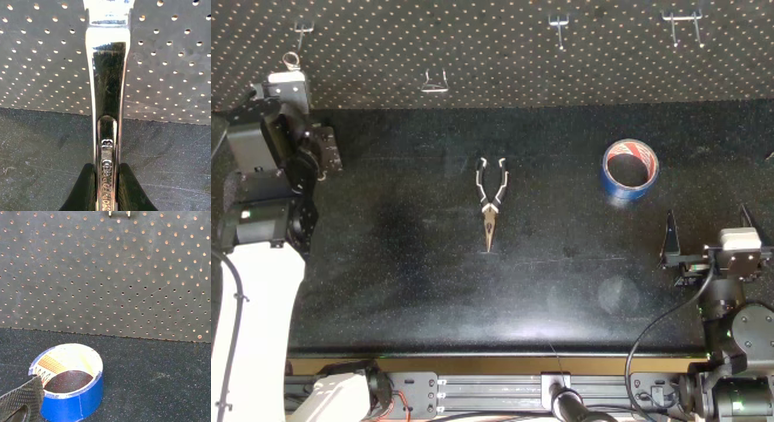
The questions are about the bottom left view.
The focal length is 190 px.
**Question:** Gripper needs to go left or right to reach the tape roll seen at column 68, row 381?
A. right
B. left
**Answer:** B

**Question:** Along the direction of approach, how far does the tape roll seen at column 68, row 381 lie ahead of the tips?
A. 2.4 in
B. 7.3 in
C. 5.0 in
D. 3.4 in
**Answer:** C

